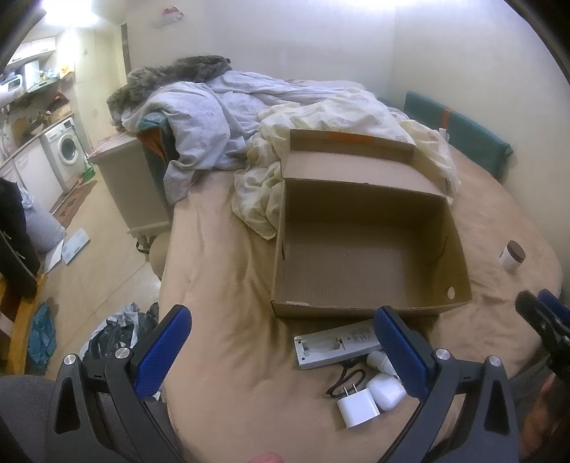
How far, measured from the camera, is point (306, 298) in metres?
0.326

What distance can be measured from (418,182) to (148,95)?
104.3cm

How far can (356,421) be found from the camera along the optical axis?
0.183 meters

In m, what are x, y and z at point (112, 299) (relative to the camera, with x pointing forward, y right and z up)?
(0.790, -0.815, -0.274)

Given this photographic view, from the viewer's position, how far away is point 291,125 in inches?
18.69

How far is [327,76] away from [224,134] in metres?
1.411

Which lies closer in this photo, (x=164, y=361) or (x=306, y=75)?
(x=164, y=361)

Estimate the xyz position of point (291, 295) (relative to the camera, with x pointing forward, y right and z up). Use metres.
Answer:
(0.328, 0.014, -0.081)

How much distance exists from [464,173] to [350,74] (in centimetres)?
128.3

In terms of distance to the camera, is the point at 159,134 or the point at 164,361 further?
the point at 159,134

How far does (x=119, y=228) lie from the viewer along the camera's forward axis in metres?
1.114

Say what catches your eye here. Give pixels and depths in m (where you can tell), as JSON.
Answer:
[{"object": "brown-lidded white jar", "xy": [512, 256]}, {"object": "white earbud case", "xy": [387, 390], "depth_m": 0.210}, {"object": "washing machine", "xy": [66, 151]}, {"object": "white charger plug", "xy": [358, 408], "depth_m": 0.196}, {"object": "grey remote", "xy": [335, 347], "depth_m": 0.253}, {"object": "bedside cabinet", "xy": [132, 185], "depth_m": 0.716}]

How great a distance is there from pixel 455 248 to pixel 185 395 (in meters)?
0.448

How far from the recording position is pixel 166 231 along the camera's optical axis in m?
0.926

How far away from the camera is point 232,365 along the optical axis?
254mm

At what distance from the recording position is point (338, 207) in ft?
1.166

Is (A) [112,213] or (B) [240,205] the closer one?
(B) [240,205]

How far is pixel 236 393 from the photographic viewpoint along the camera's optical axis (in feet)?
0.748
